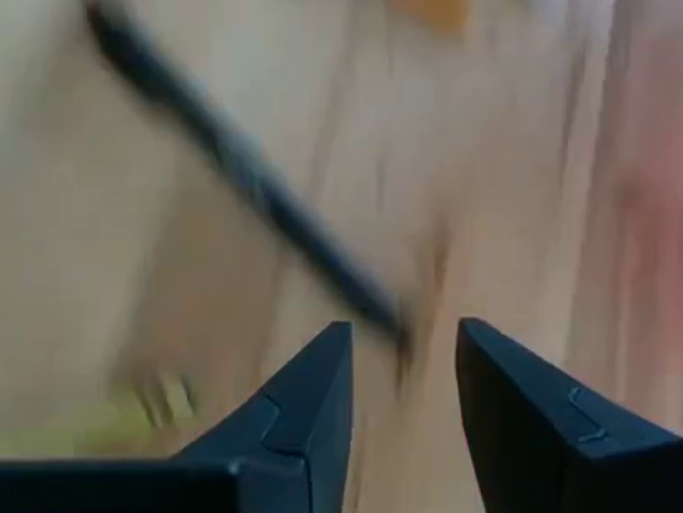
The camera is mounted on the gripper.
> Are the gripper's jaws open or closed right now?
The gripper is open, with a gap between its two jaws.
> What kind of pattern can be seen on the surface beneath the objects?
It has brownish streaks and darker patches like wood grain.
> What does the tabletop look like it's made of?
Light-coloured wood
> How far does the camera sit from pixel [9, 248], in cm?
14.7 cm.
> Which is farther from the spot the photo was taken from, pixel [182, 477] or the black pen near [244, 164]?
The black pen near [244, 164].
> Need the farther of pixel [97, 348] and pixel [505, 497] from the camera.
Pixel [97, 348].
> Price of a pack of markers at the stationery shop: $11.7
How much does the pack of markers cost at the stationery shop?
$11.7
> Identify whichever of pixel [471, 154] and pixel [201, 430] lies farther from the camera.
Pixel [471, 154].
